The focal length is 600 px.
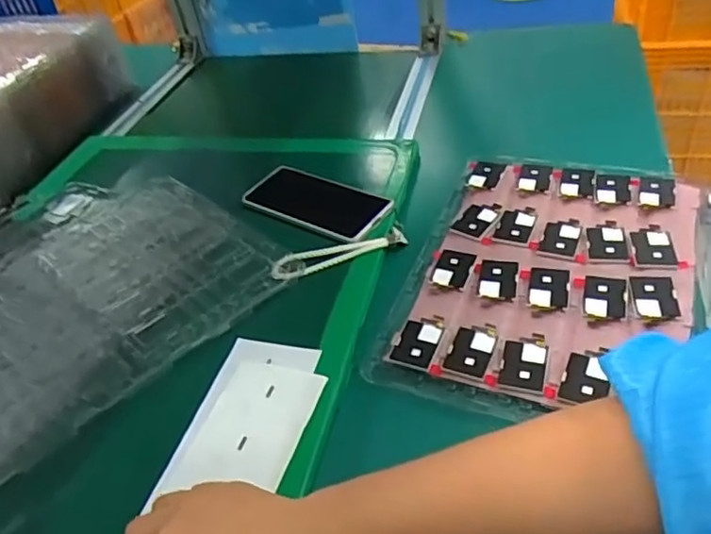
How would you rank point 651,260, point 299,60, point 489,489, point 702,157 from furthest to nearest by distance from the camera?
point 702,157 → point 299,60 → point 651,260 → point 489,489

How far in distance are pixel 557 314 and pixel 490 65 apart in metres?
0.589

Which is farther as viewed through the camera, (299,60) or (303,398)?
(299,60)

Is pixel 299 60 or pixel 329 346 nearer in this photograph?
pixel 329 346

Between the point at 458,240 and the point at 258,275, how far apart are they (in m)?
0.199

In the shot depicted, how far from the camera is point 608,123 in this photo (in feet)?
3.526

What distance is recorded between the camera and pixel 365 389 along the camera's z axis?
1.591ft

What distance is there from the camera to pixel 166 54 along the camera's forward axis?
1.007m

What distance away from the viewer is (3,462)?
429mm

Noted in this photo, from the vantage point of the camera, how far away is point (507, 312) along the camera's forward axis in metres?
0.518

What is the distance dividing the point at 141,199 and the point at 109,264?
0.104m

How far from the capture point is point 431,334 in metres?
0.505

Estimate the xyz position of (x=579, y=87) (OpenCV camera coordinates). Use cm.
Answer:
(37.6, -30.1, 100.1)

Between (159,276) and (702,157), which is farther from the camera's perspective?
(702,157)

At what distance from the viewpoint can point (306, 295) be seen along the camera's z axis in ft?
1.790

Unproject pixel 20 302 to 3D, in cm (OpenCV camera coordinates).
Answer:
(-31.0, 3.3, 55.1)

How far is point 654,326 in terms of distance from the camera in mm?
486

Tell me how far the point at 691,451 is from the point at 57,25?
3.057ft

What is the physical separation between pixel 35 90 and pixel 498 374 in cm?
69.9

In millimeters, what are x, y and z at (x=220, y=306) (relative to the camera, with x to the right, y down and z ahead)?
(-120, 35, 528)

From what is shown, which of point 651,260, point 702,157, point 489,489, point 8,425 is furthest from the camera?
point 702,157

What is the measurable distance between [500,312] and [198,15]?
0.768 metres

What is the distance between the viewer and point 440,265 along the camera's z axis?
564mm
